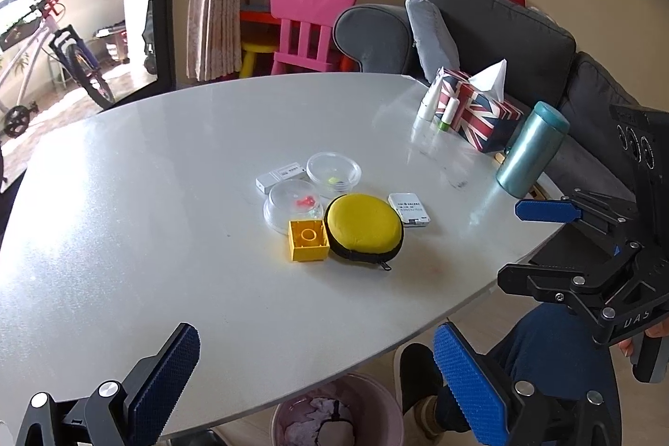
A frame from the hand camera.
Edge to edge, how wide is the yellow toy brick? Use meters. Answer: Width-wise, the yellow toy brick comes in at 0.035 metres.
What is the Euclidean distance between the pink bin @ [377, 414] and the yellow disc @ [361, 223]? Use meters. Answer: The vector from the pink bin @ [377, 414] to the yellow disc @ [361, 223] has a length of 0.389 metres.
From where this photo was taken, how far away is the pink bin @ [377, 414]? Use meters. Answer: The distance between the lens and the pink bin @ [377, 414] is 0.459 metres.
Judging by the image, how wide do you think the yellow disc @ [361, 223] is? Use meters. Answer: The real width of the yellow disc @ [361, 223] is roughly 0.070 metres.
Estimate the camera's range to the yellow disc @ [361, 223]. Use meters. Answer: From the viewpoint of this photo, the yellow disc @ [361, 223] is 0.259 metres away.
